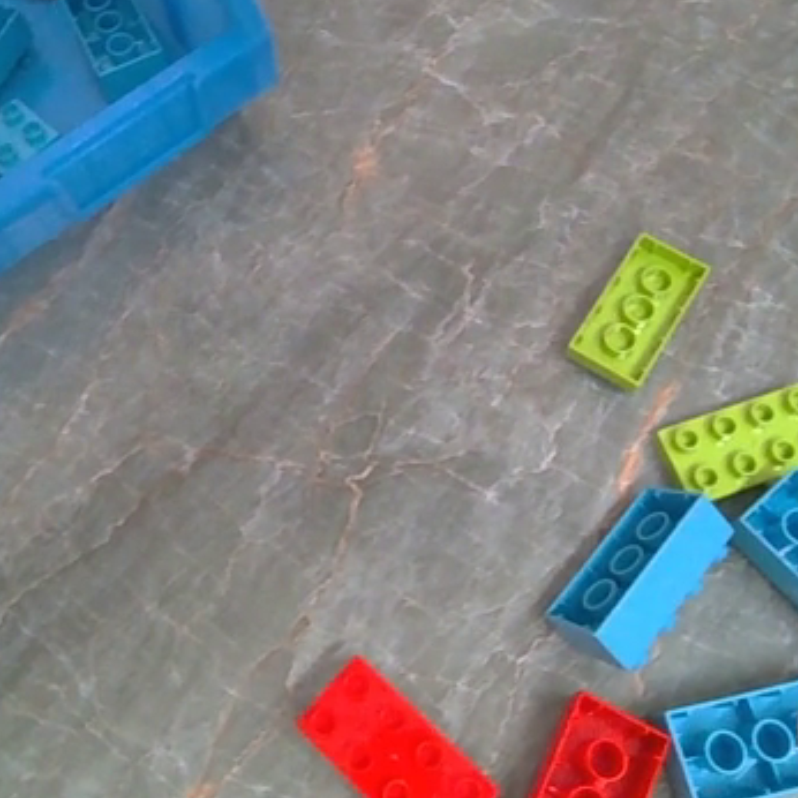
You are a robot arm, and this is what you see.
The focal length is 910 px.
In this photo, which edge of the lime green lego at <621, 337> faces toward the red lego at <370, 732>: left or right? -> left
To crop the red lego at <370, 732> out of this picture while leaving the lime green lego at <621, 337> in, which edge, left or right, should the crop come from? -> left
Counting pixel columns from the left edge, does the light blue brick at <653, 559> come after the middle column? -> yes
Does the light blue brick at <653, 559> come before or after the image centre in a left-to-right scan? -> after
